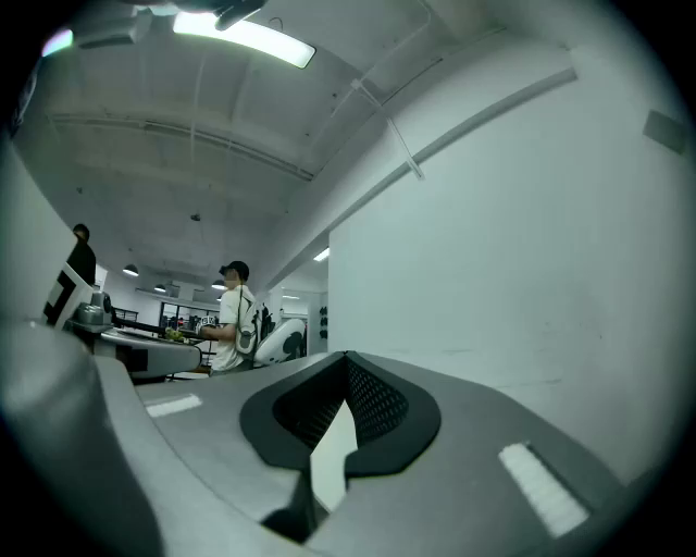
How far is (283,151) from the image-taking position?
1.93 meters

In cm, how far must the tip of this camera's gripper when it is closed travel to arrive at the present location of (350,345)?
109.3

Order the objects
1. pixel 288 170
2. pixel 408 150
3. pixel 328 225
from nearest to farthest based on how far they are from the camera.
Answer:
pixel 408 150 → pixel 328 225 → pixel 288 170

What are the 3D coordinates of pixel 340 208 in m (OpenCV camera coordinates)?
(-0.069, -0.619, 1.481)

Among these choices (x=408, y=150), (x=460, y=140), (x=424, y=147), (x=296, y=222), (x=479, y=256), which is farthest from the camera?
(x=296, y=222)

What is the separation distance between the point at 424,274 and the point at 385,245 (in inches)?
13.58

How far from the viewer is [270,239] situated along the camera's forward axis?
435.4cm

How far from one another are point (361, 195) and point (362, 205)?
3.59 inches

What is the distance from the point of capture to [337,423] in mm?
566

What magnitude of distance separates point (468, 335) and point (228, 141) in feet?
10.20

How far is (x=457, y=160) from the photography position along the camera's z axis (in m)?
0.69

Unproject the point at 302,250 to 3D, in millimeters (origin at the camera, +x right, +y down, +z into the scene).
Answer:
(-607, -311, 2135)

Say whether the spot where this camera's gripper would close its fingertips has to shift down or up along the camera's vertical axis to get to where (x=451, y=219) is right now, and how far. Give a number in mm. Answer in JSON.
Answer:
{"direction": "up", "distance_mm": 317}

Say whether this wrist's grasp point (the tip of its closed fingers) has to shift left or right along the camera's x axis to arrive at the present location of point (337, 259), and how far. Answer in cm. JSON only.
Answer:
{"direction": "left", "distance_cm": 8.8}

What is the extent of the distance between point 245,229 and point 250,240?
23.60 inches

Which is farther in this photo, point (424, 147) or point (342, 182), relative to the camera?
point (342, 182)

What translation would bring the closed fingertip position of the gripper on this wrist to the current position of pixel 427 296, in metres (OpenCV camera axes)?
(0.388, 0.055, 0.628)

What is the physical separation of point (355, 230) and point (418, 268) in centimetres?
68.7

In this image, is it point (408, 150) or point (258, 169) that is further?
point (258, 169)

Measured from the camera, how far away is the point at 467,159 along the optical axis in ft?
2.10

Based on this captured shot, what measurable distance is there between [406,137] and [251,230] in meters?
4.24

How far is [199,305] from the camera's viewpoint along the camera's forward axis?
525.6 cm

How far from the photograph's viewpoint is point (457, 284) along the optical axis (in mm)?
631

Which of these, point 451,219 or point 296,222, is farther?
point 296,222

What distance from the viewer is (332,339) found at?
4.210ft

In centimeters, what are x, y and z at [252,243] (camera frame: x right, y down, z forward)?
(-290.9, -94.0, 454.7)

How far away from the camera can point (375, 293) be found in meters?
1.01
